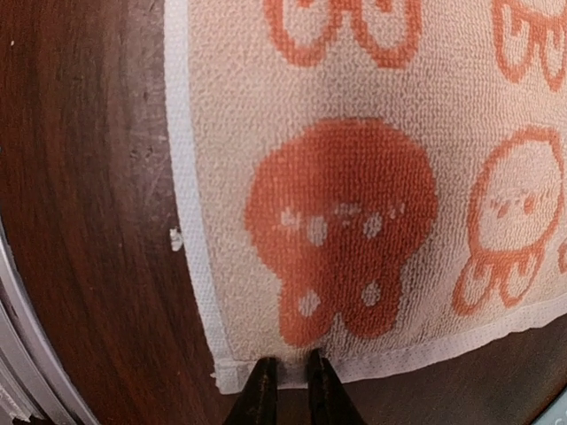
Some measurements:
1. From the camera's point of view, which is nearer: the surface at column 368, row 197 or the surface at column 490, row 351?
The surface at column 368, row 197.
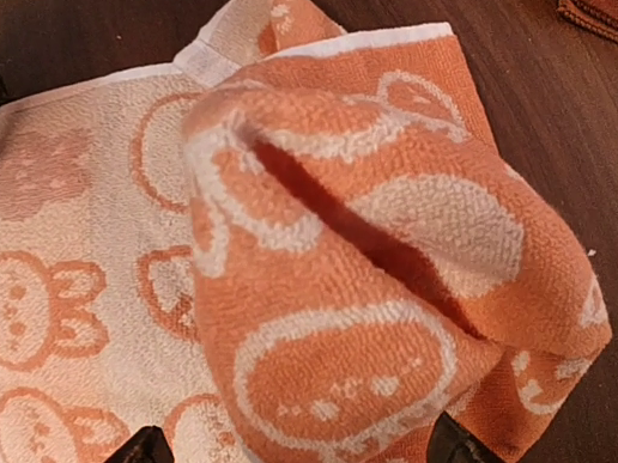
2. From the camera's point of view, which is nearer: the surface at column 129, row 410 or the surface at column 323, row 247?
The surface at column 323, row 247.
